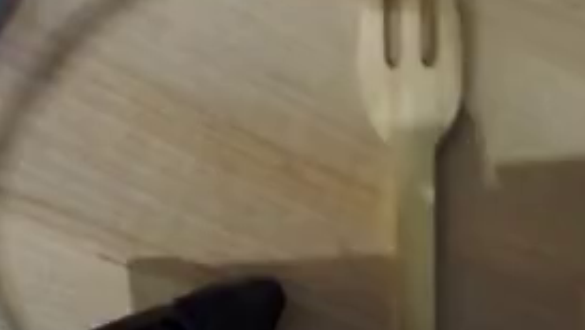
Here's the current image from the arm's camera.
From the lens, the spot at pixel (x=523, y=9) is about 18.7 cm away.
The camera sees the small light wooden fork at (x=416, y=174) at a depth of 19.6 cm.
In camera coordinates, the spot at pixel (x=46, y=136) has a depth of 20.6 cm.
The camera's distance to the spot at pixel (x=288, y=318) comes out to 21.2 cm.
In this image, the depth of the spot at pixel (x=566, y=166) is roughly 19.5 cm.
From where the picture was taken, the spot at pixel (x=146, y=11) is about 19.6 cm away.
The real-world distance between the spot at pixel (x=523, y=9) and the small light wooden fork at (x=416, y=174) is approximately 4.8 cm.
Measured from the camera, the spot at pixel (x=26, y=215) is 21.1 cm away.
